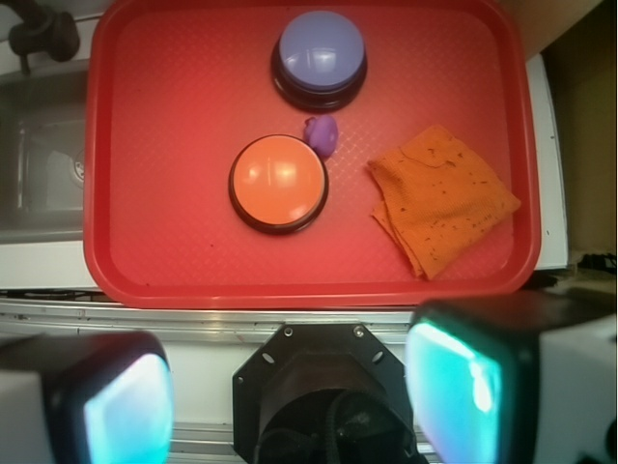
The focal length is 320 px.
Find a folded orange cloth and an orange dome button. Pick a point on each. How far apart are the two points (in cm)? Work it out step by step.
Folded orange cloth: pixel (440, 197), depth ≈ 25.6 cm
Orange dome button: pixel (277, 178), depth ≈ 25.4 cm
Gap in the image plane ≈ 13.3 cm
Depth gap = 25.6 − 25.4 = 0.2 cm
Total distance = √(gap in the image plane² + depth gap²) = √(13.3² + 0.2²) = 13.3 cm
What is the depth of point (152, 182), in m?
0.28
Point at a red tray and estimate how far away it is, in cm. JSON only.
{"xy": [173, 260], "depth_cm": 28.1}
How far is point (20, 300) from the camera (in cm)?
27.6
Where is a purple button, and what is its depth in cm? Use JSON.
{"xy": [321, 49], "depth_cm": 25.9}
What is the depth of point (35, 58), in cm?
28.8
